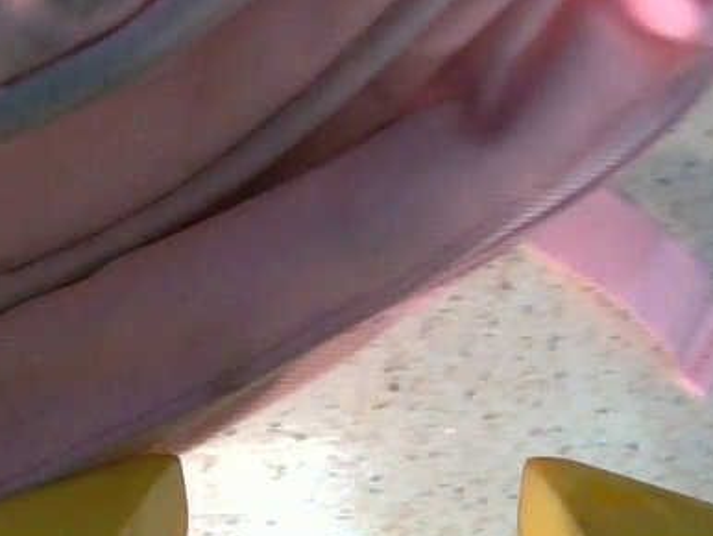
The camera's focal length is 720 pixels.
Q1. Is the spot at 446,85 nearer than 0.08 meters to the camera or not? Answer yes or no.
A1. No.

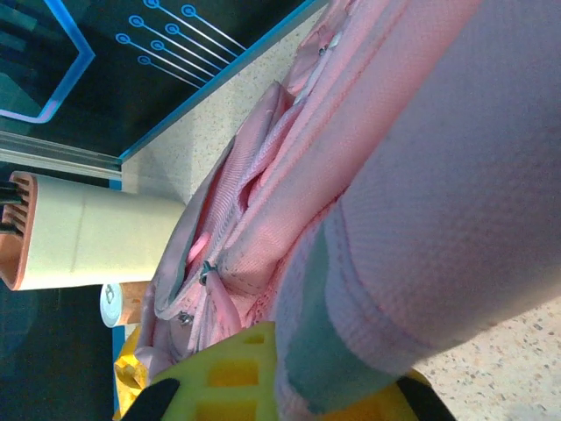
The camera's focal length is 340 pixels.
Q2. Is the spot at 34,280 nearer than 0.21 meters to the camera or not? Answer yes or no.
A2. No.

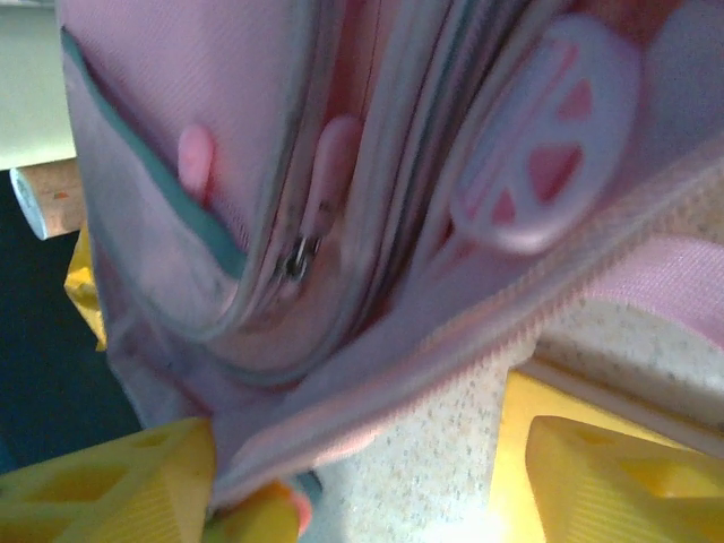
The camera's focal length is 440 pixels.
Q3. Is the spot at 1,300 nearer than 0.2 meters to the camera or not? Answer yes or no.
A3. No.

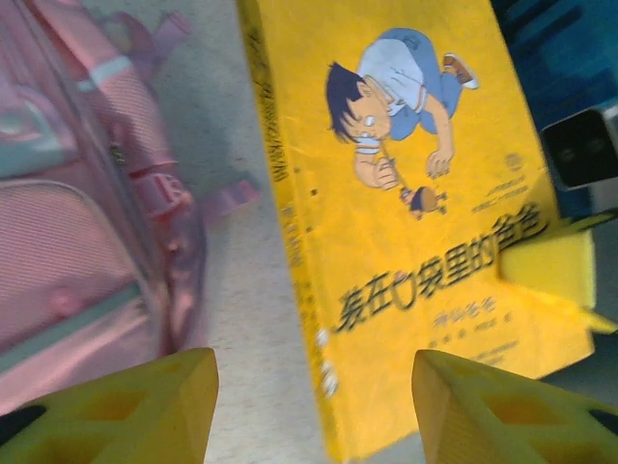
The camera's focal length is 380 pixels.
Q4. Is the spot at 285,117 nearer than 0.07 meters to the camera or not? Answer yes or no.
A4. No.

